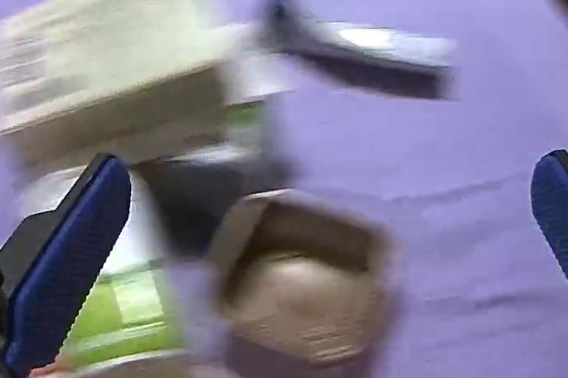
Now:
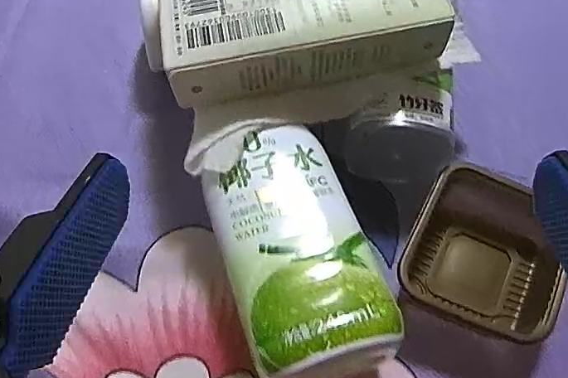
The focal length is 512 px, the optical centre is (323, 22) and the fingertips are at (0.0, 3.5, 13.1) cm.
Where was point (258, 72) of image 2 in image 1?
[71, 127]
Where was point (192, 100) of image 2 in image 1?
[33, 154]
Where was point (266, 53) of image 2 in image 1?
[69, 111]
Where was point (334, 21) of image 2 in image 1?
[125, 76]
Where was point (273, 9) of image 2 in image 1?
[79, 71]
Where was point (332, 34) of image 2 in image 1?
[117, 89]
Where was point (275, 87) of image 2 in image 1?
[95, 137]
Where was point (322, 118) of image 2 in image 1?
[137, 160]
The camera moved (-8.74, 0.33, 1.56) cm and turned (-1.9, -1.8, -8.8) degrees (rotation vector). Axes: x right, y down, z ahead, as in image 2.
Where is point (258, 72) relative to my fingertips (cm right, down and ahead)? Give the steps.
Same point in image 1: (71, 127)
Lens distortion: too large to triangulate
Depth ≈ 19.5 cm
Right of the camera = (x − centre x) × depth / focal length = (258 − 323) × 19.5 / 512 = -2.5 cm
Down from the camera = (y − centre y) × depth / focal length = (72 − 22) × 19.5 / 512 = 1.9 cm
From the fingertips = (right, down, depth) − fingertips = (-2.5, 1.9, 19.5) − (0.0, 3.5, 13.1) = (-2.5, -1.6, 6.4) cm
Between the fingers? no
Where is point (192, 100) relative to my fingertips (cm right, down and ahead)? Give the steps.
Same point in image 1: (33, 154)
Lens distortion: too large to triangulate
Depth ≈ 19.9 cm
Right of the camera ≈ -5.3 cm
Down from the camera ≈ 3.2 cm
From the fingertips = (right, down, depth) − fingertips = (-5.3, 3.2, 19.9) − (0.0, 3.5, 13.1) = (-5.3, -0.3, 6.8) cm
Between the fingers? no
